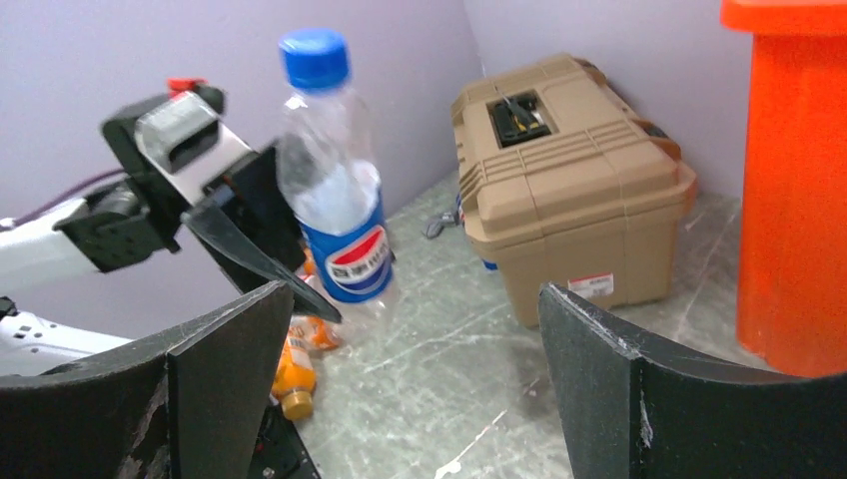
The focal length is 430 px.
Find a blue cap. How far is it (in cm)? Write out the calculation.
Pixel: (313, 47)
Edge pixels: (283, 63), (346, 55)
Span in the image = √((346 - 283)² + (63 - 55)²) = 64 px
Real span ≈ 2.9 cm
Distance from the camera = focal length · real span / span in the image = 430 · 2.9 / 64 = 19.5 cm
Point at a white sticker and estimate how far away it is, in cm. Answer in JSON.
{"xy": [592, 286], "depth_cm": 54.1}
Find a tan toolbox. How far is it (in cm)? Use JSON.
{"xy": [577, 197], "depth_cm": 45.4}
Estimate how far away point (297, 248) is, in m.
0.357
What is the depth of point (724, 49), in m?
0.571
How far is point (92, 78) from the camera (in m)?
0.605
